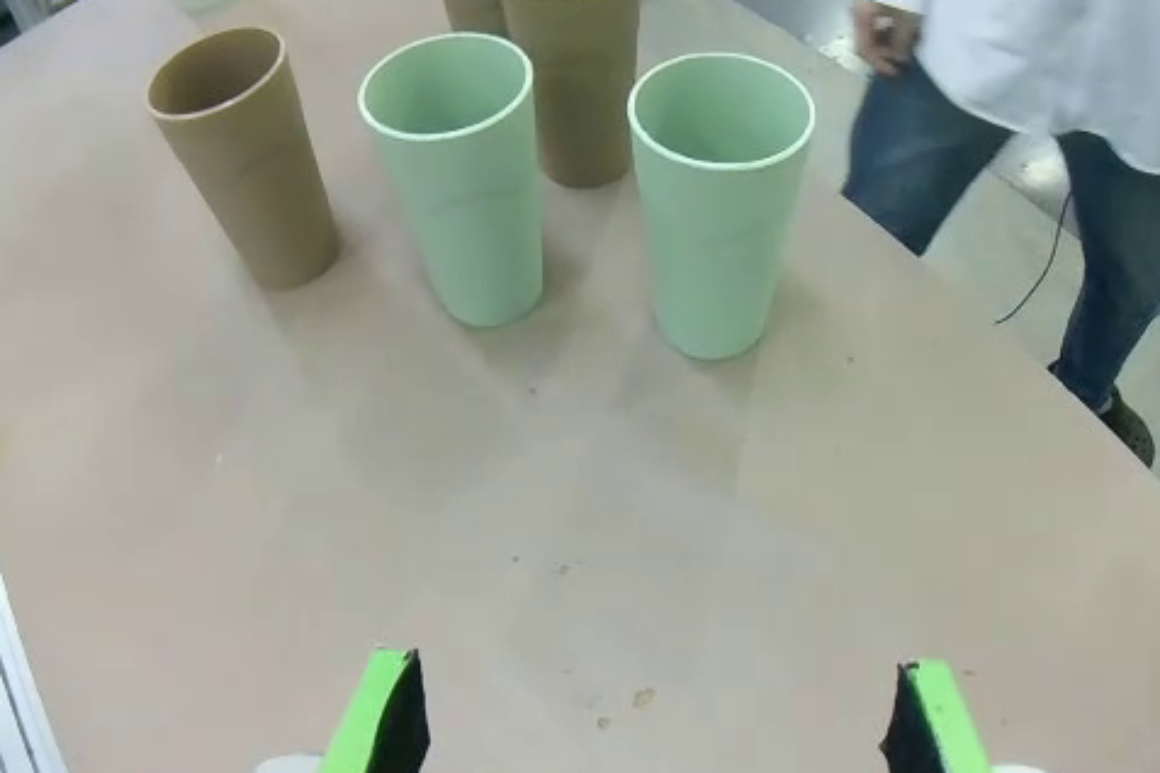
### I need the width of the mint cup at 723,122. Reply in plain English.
Somewhere near 0.074 meters.

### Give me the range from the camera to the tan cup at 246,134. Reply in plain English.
I'd estimate 0.438 meters.

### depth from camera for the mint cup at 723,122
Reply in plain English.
0.439 meters or so.

